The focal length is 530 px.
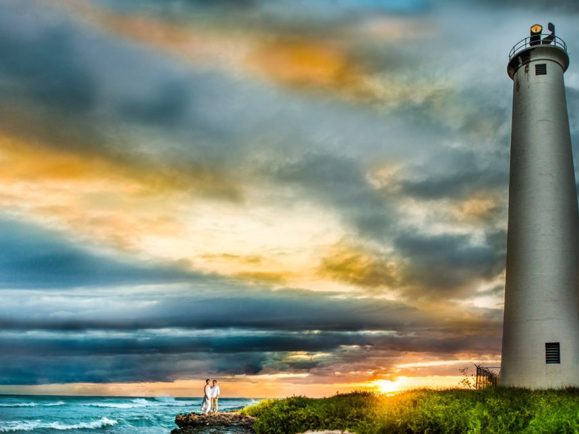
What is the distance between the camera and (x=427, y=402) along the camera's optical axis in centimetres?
1370

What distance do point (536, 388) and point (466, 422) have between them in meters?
10.0

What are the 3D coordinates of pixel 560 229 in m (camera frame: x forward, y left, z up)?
(20.28, -10.62, -0.48)

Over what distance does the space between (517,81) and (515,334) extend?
1084 centimetres

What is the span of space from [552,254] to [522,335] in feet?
11.0

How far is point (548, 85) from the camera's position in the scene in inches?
860

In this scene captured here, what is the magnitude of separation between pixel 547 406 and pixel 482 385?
11.6 meters

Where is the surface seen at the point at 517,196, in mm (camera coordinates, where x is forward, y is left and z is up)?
(21422, -9407, 848)

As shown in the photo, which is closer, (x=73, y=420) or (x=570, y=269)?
(x=570, y=269)

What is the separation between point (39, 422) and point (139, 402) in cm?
3630

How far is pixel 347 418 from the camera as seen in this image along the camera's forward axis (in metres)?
15.5

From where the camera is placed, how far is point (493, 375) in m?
24.2

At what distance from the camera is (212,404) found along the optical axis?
25818 mm

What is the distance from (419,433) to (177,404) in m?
70.3

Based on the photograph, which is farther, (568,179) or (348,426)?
(568,179)

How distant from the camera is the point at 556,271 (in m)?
20.0

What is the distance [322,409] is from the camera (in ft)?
56.1

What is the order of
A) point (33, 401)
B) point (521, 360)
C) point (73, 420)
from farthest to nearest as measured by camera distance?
point (33, 401) > point (73, 420) > point (521, 360)

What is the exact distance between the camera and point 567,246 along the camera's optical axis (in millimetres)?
20219

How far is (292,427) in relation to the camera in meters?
17.5

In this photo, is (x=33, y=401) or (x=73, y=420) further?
(x=33, y=401)

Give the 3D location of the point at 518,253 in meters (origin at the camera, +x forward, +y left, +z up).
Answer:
(20.87, -9.22, -1.45)

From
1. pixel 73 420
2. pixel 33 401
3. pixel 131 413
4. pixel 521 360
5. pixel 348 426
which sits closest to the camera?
pixel 348 426
